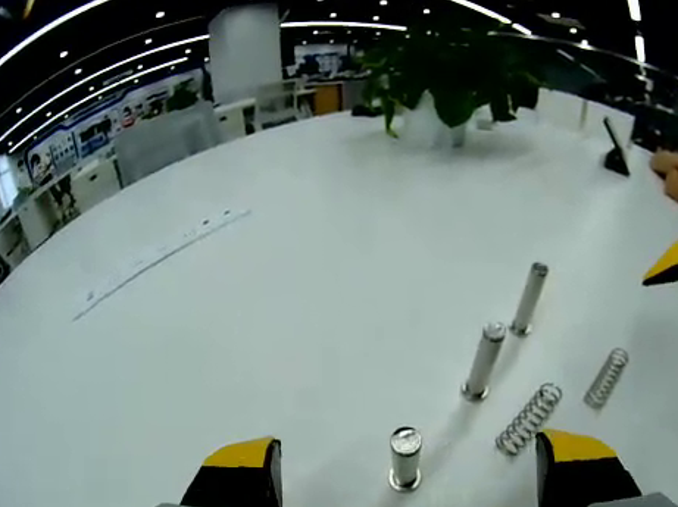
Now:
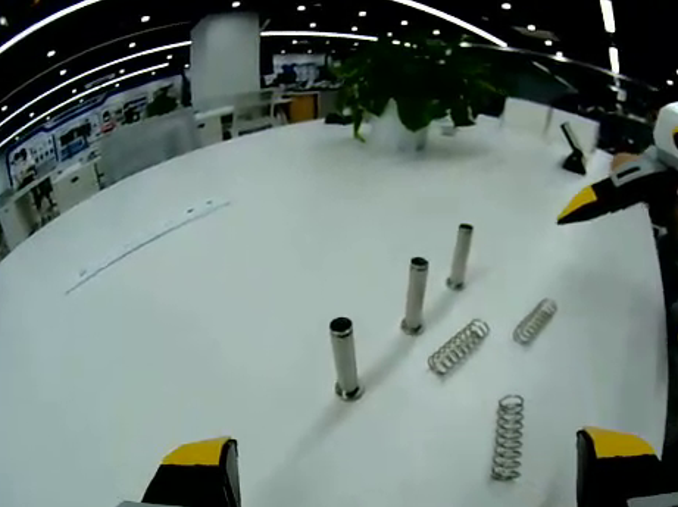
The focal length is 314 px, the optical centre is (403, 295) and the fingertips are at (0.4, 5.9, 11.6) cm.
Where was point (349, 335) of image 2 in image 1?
[413, 455]
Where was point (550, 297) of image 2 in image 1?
[621, 346]
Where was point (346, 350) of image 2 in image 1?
[407, 465]
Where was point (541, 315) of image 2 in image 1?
[613, 369]
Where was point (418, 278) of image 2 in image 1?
[489, 347]
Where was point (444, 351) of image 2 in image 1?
[515, 429]
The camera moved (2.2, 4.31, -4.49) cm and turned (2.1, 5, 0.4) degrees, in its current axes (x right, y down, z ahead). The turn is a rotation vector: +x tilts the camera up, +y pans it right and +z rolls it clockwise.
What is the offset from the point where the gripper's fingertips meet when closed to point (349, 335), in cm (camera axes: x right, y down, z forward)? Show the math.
Same point in image 1: (413, 455)
Lens distortion: too large to triangulate
Depth ≈ 14.9 cm
Right of the camera = (x − centre x) × depth / focal length = (349 − 403) × 14.9 / 314 = -2.6 cm
Down from the camera = (y − centre y) × depth / focal length = (335 − 295) × 14.9 / 314 = 1.9 cm
From the fingertips = (right, down, depth) − fingertips = (-2.6, 1.9, 14.9) − (0.4, 5.9, 11.6) = (-3.0, -4.0, 3.3) cm
Would closing now pinch that exact spot? no
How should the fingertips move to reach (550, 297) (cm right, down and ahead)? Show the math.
Same point in image 1: (621, 346)
Lens distortion: too large to triangulate
Depth ≈ 27.6 cm
Right of the camera ≈ 14.0 cm
Down from the camera ≈ 0.2 cm
From the fingertips = (right, down, depth) − fingertips = (14.0, 0.2, 27.6) − (0.4, 5.9, 11.6) = (13.6, -5.7, 16.0) cm
Would closing now pinch that exact spot? no
